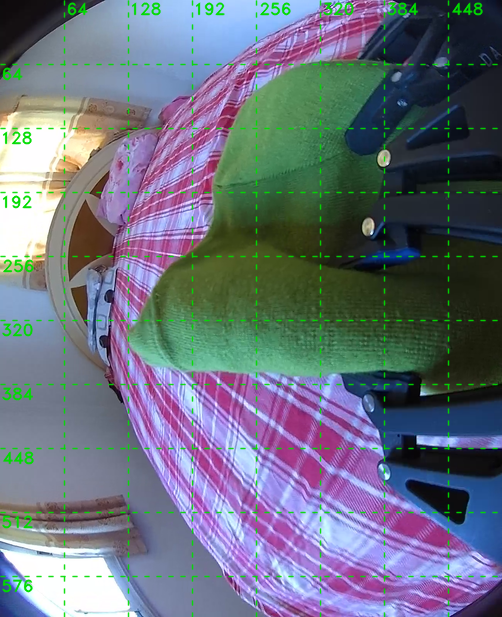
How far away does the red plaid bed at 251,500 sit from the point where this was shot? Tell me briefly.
Estimated at 24.6cm.
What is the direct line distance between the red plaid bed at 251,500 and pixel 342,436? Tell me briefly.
approx 18.6cm
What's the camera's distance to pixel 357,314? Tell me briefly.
Looks like 7.8cm.
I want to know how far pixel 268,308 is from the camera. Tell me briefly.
It's roughly 9.3cm from the lens.
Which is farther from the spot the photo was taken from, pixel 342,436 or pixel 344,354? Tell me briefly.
I think pixel 342,436.
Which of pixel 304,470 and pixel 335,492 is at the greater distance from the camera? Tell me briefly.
Pixel 304,470 is deeper.
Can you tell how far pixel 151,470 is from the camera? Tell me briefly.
123.3cm from the camera.
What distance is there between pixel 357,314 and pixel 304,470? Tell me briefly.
Roughly 19.8cm in a straight line.
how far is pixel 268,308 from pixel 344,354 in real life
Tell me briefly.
Looks like 3.4cm.
